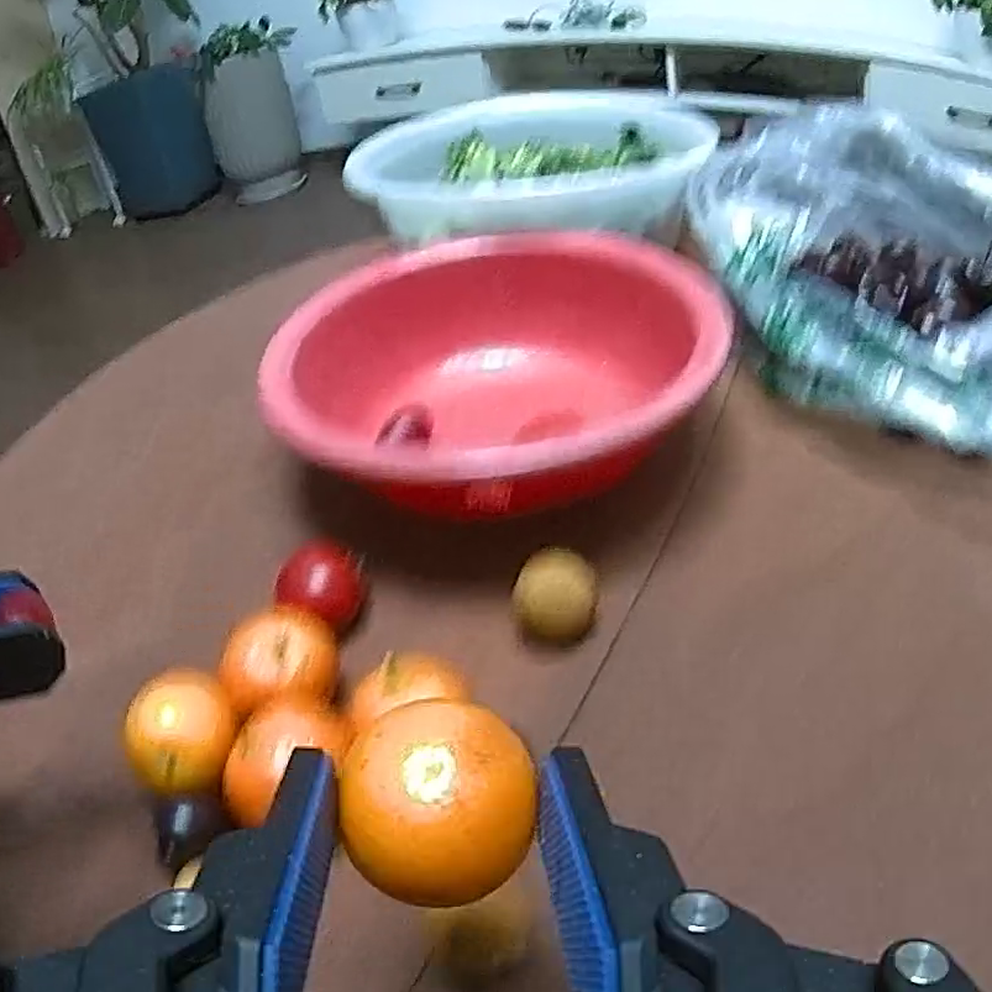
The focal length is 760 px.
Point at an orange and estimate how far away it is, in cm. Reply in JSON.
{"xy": [434, 811], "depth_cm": 10.9}
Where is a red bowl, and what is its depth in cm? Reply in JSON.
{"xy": [551, 358], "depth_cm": 37.0}
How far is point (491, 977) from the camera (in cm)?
18.3
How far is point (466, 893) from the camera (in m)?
0.11
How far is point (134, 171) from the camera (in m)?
2.19
